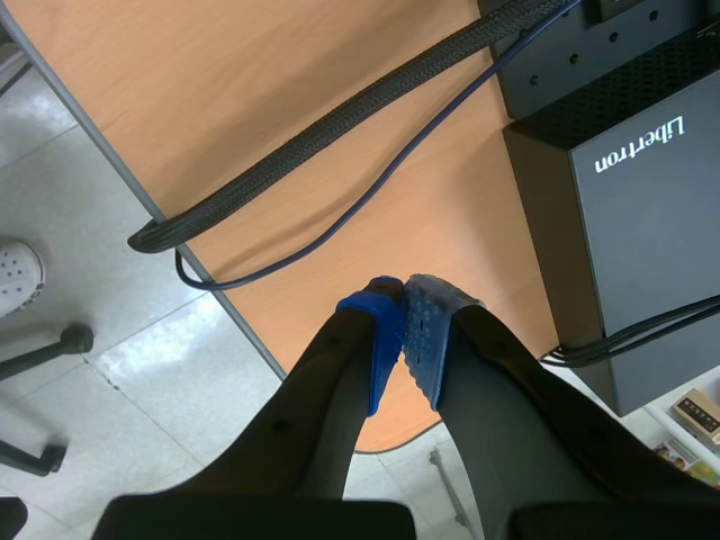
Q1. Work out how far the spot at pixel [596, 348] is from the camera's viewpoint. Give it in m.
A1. 0.333 m

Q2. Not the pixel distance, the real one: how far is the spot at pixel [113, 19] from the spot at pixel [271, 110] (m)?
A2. 0.091 m

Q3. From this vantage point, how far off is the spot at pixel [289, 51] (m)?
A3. 0.254 m

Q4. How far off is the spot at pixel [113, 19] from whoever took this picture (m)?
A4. 0.229 m

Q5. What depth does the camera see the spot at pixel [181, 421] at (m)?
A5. 1.135 m

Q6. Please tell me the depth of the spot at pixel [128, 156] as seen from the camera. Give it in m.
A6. 0.260 m

